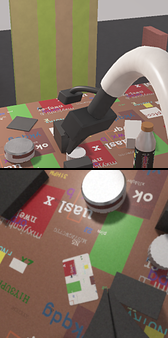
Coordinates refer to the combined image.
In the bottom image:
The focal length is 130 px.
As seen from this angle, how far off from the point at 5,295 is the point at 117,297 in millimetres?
232

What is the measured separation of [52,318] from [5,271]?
0.143 metres

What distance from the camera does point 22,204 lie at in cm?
31.2

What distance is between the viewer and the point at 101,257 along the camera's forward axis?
235mm

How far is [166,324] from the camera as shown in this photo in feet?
0.599

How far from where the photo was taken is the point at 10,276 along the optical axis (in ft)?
0.927

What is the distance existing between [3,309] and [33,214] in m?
0.205

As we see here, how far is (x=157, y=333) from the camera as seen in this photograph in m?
0.184

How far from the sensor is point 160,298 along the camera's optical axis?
14.9 centimetres

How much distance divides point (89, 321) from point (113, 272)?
3.70 inches

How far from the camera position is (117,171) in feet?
0.738

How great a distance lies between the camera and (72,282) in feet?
0.788

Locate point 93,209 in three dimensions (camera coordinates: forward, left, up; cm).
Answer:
(24.7, -2.0, 8.7)

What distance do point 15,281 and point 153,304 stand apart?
0.258 m

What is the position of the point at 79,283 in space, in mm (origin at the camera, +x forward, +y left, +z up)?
(236, 7, -55)

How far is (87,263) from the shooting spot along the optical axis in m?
0.239

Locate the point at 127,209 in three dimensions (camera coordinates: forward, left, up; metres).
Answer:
(0.240, -0.088, 0.088)
